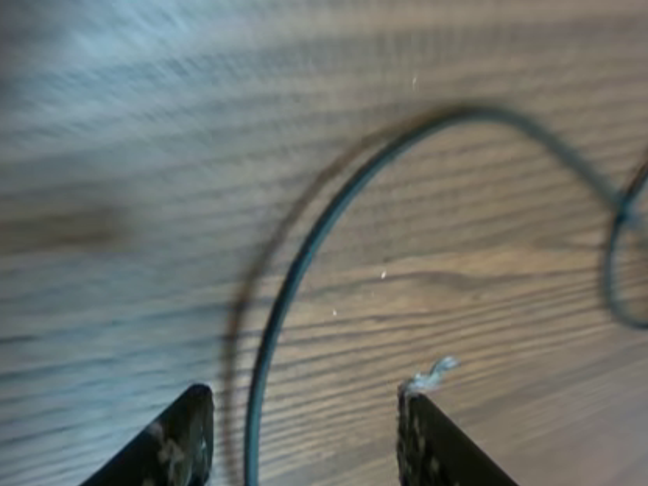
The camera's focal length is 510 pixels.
Operator: Is the spot at pixel (x=144, y=47) less than 0.07 m out from the lens? (Y/N)
Robot: N
Operator: Is the spot at pixel (x=186, y=376) less than 0.063 m out from the lens? (Y/N)
Robot: N
Operator: Is the spot at pixel (x=373, y=158) less than 0.059 m out from the lens? (Y/N)
Robot: N
Operator: Is the spot at pixel (x=533, y=262) less than 0.4 m out from the lens? (Y/N)
Robot: Y
Operator: Is the spot at pixel (x=148, y=268) less than 0.05 m out from the lens? (Y/N)
Robot: N
Operator: Is the spot at pixel (x=226, y=212) less than 0.2 m out from the lens? (Y/N)
Robot: Y
